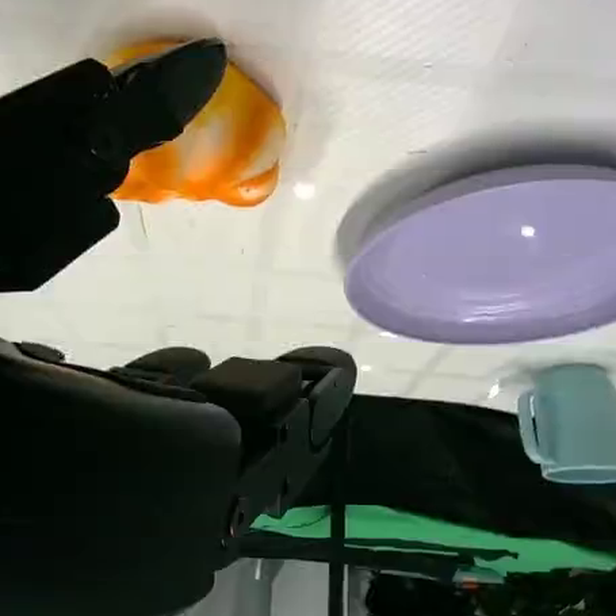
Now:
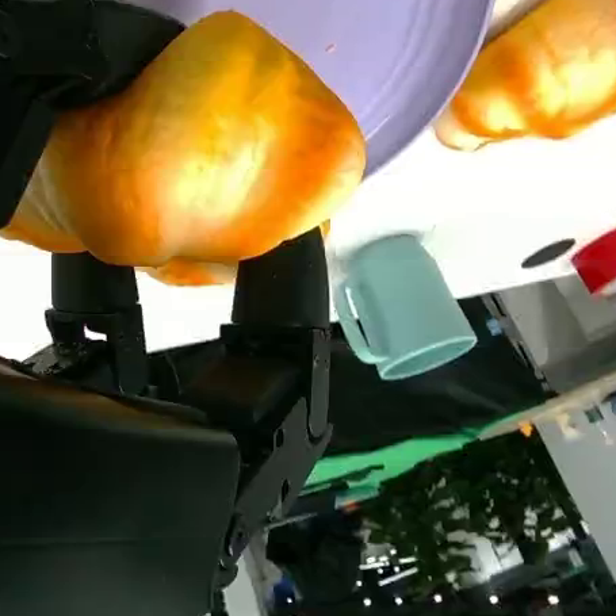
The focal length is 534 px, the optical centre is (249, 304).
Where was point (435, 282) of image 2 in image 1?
[614, 411]
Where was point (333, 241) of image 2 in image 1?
[530, 356]
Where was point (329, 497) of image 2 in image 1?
[450, 566]
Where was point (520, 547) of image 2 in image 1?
out of view
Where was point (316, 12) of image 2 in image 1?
[564, 236]
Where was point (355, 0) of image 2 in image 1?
[594, 234]
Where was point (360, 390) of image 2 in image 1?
[515, 476]
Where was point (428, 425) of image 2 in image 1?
[577, 533]
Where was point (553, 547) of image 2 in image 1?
out of view
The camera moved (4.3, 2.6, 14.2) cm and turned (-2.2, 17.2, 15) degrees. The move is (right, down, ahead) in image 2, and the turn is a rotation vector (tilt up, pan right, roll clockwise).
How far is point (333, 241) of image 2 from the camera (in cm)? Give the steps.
Match in image 1: (530, 356)
Lens distortion: small
Without the rotation = (530, 356) rotated by (2.2, -17.2, -15) degrees = (351, 284)
Disparity in y = 284 − 241 = 43 px
Pixels from centre = 284 − 304 = -20 px
Depth = (focal length × move down − pixels from centre × move ahead) ÷ disparity = (534 × 2.6 − (-20) × 14.2) ÷ 43 = (1388.4 − (-284)) ÷ 43 = 1672.4 ÷ 43 = 38.9 cm
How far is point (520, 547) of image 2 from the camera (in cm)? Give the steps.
Match in image 1: out of view, so can't triangulate
Estimated depth ≈ 367.5 cm
